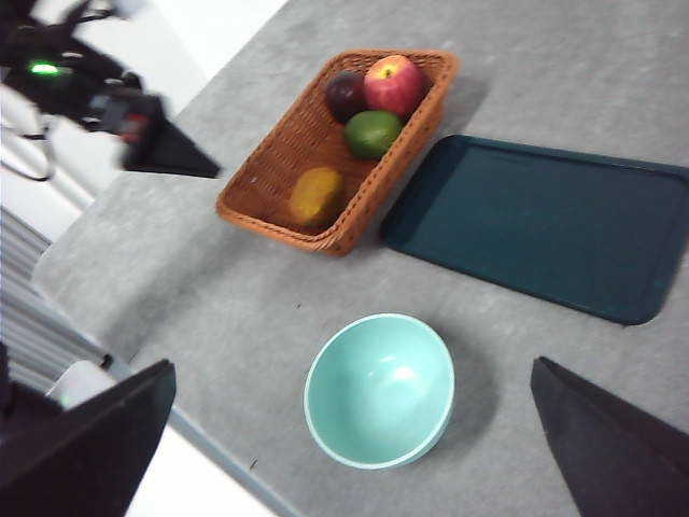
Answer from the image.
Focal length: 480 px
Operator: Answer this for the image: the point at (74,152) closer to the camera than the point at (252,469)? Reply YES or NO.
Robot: NO
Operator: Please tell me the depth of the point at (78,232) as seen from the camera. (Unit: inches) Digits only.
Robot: 30.0
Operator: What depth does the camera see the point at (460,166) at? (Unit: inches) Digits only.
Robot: 21.1
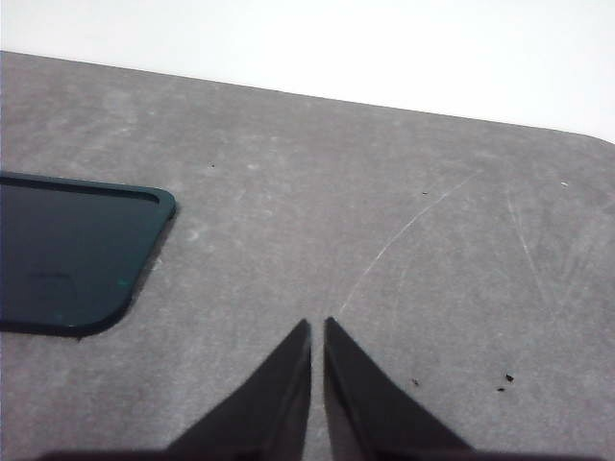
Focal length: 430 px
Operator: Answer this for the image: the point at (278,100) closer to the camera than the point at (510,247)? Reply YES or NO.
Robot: NO
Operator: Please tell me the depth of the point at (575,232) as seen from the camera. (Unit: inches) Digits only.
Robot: 17.3
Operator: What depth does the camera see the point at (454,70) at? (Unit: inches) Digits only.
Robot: 25.8
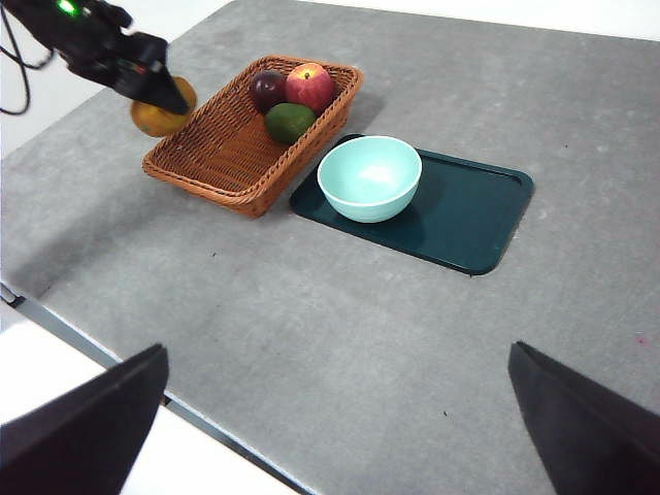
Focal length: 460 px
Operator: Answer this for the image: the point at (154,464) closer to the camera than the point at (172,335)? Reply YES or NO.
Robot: YES
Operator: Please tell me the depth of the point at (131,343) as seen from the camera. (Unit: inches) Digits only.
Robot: 19.7
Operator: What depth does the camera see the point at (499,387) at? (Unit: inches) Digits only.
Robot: 16.2
